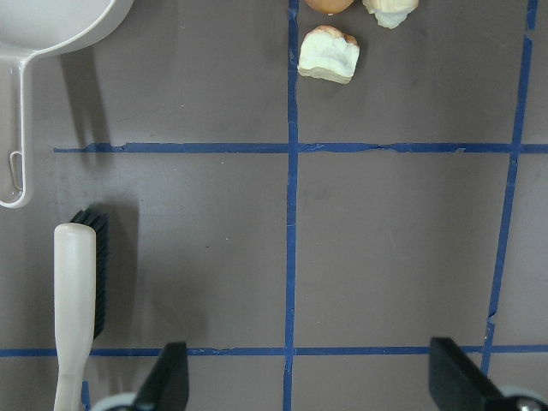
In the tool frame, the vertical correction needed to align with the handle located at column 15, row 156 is 8.0 centimetres up.
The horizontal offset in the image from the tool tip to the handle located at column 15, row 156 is 23.9 centimetres left.
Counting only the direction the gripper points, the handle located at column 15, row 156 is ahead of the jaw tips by 19.4 centimetres.
